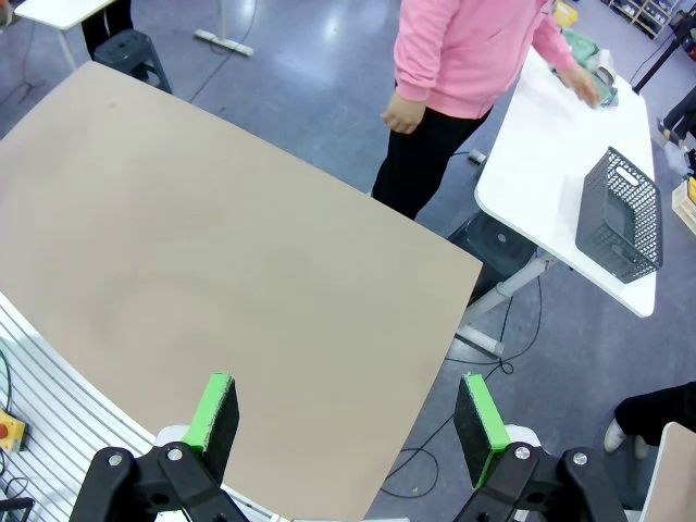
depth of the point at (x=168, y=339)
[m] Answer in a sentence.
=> The depth is 0.61 m.
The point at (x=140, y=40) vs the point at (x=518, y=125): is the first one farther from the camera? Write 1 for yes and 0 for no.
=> 1
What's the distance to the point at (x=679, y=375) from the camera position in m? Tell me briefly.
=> Roughly 1.78 m.
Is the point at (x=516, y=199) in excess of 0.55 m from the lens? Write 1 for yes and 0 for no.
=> 1
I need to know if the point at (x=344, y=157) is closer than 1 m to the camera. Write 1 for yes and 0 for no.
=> 0
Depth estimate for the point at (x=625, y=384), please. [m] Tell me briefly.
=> Somewhere near 1.69 m.
